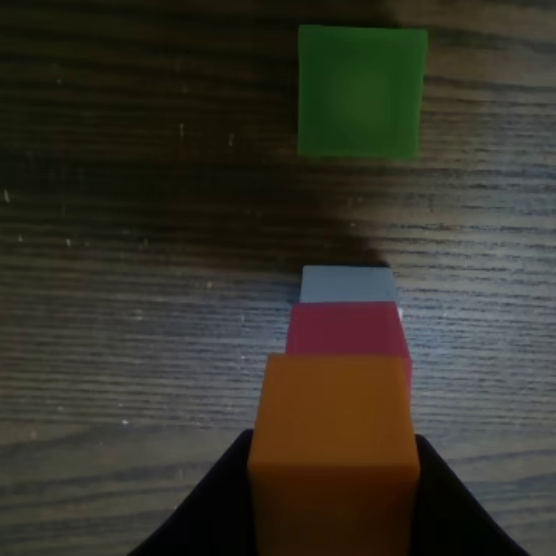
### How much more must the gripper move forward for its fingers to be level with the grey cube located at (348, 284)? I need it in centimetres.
Roughly 5.5 centimetres

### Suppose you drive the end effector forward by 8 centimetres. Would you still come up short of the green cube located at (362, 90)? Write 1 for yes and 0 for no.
0

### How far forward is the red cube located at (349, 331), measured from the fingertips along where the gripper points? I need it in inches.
Roughly 1.1 inches

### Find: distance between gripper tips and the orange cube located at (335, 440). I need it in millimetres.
Roughly 22 millimetres

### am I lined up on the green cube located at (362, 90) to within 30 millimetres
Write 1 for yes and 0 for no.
0

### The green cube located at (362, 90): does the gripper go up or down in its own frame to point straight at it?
Up

